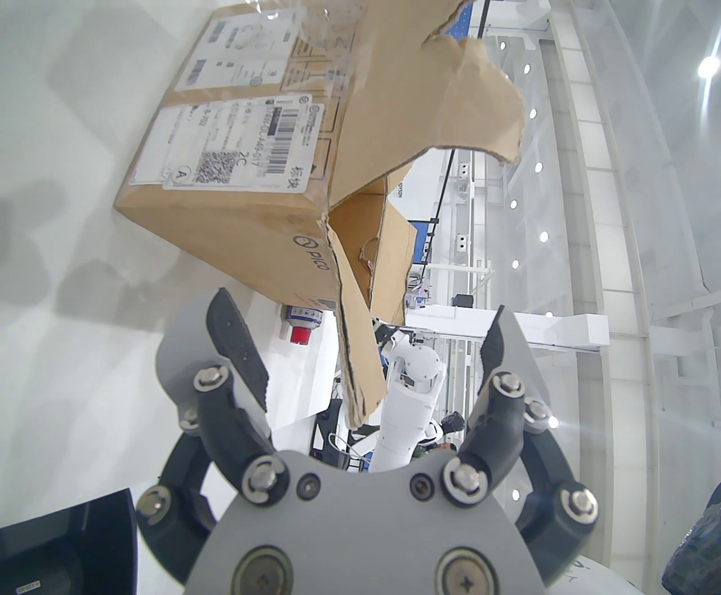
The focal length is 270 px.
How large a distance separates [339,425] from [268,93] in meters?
2.90

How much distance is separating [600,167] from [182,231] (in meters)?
6.95

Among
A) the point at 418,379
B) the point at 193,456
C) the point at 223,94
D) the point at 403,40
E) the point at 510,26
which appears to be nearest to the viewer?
the point at 193,456

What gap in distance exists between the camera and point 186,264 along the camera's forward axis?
0.26m

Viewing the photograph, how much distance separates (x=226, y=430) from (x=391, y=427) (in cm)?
57.5

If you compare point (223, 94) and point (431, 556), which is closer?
point (431, 556)

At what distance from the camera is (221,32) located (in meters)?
0.24

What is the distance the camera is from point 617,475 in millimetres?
3923

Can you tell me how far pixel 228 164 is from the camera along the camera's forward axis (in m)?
0.18

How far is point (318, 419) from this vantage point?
276.9 cm

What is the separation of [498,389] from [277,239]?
0.17 m

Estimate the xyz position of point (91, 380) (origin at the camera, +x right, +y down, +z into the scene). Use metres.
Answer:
(-0.202, 0.060, 0.183)

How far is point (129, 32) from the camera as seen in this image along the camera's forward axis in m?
0.17

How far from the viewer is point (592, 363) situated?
481.1 cm

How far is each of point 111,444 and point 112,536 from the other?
0.52 meters

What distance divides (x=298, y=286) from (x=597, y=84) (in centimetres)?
778.7

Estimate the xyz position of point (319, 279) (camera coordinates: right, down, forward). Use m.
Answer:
(-0.049, -0.018, 0.274)

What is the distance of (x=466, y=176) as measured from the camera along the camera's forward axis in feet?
21.91

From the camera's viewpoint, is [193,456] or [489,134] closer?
[193,456]

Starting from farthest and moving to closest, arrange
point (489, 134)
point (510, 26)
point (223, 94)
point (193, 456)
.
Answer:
1. point (510, 26)
2. point (223, 94)
3. point (489, 134)
4. point (193, 456)

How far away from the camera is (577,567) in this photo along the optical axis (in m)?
0.29

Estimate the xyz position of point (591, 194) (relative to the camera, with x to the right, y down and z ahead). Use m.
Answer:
(4.219, -1.954, 4.889)

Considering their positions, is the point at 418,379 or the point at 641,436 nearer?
the point at 418,379
